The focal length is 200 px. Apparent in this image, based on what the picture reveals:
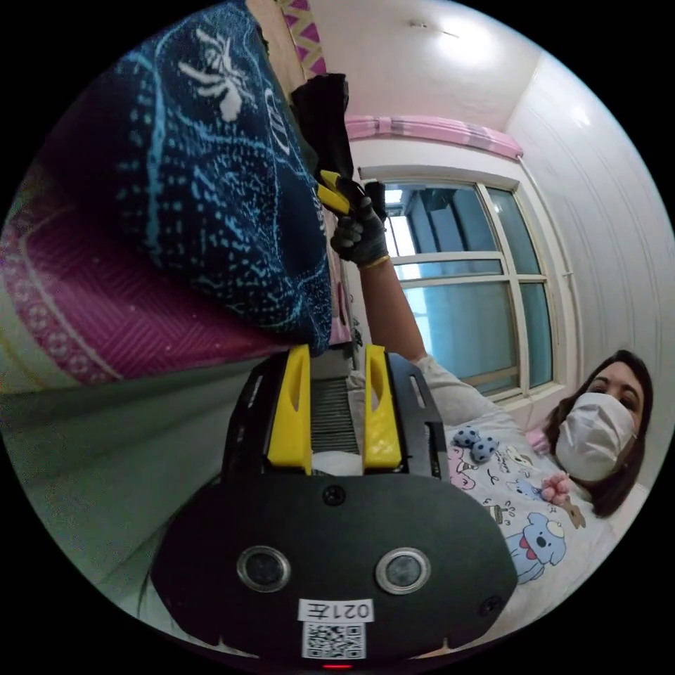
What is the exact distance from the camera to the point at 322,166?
17.55 inches
